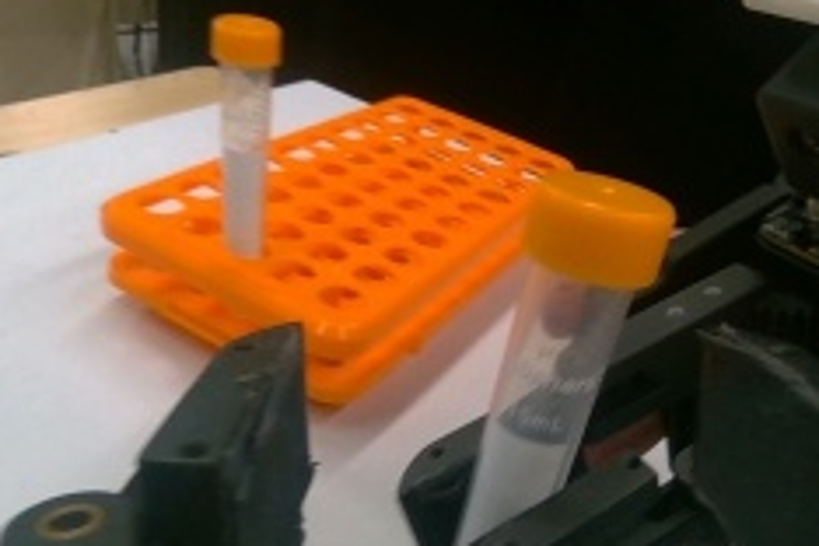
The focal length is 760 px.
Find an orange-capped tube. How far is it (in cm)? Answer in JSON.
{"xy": [243, 33], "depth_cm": 23.9}
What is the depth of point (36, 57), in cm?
179.3
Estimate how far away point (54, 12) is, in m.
1.62
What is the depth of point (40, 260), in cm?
34.0
